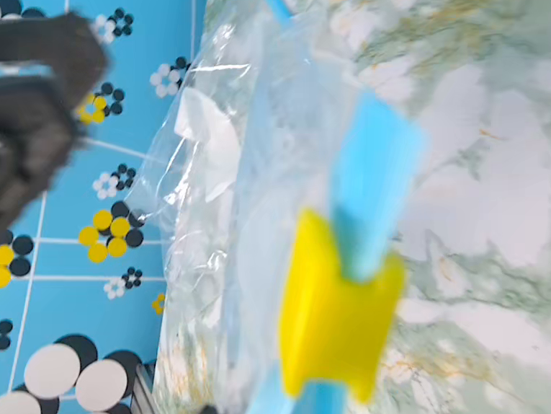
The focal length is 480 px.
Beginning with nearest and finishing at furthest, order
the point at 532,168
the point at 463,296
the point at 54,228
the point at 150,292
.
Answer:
the point at 532,168 → the point at 463,296 → the point at 54,228 → the point at 150,292

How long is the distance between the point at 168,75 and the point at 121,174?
0.150 meters

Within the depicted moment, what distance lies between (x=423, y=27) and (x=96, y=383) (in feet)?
2.137

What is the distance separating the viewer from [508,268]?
25.6 centimetres

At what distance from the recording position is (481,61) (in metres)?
0.274

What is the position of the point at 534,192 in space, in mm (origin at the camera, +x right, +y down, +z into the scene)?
(119, -8, 248)

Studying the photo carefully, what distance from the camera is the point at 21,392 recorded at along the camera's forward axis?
2.198 ft

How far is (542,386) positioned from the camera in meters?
0.240

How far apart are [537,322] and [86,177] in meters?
0.561

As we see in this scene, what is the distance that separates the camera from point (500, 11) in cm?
26.7

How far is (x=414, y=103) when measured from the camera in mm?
310

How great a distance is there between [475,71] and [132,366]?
0.644 m

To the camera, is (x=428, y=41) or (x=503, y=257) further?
(x=428, y=41)

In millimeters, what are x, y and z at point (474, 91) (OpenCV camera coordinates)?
(106, -60, 277)

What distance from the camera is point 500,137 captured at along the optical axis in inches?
10.36

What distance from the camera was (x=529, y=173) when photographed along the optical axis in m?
0.250

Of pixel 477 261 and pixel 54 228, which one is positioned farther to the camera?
pixel 54 228

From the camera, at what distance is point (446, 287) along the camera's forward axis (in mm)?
284

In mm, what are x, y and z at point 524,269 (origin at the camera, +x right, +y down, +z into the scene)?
(114, 25, 250)

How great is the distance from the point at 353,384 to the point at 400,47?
0.289 meters

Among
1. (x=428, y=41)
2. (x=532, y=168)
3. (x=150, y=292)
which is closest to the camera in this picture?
(x=532, y=168)

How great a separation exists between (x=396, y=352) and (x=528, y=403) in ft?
0.250

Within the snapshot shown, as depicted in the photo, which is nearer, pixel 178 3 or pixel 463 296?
pixel 463 296
